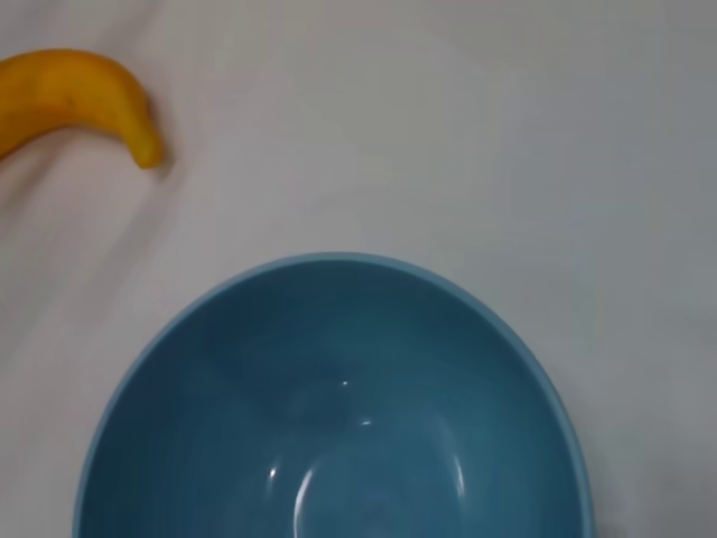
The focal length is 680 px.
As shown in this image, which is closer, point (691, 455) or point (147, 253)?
point (691, 455)

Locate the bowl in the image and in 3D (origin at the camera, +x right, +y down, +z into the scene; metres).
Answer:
(337, 416), at (-0.010, 0.053, 0.248)

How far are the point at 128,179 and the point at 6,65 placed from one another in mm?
81

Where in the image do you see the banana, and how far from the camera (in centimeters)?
(78, 101), 31.8 centimeters

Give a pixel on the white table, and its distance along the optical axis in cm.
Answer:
[471,135], 27.9 cm

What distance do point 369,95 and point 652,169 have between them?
12.1cm

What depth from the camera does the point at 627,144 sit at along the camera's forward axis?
0.260 meters

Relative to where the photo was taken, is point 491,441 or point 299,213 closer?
point 491,441

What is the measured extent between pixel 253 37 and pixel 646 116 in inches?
7.19

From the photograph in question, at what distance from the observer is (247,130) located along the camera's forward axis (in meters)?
0.313

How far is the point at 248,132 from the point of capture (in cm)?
31.2

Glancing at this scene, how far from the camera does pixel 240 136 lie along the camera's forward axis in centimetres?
31.3

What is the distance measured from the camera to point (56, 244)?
32.3 centimetres

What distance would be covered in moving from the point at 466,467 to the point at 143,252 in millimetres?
173

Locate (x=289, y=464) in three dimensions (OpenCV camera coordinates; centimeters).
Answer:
(-2.8, 7.1, 24.7)

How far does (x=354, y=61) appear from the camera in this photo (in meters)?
0.307

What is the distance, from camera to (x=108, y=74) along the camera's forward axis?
1.029 ft

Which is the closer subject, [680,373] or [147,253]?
[680,373]

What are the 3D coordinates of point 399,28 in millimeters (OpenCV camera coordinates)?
(15, -108, 306)

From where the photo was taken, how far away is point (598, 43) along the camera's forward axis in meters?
0.276
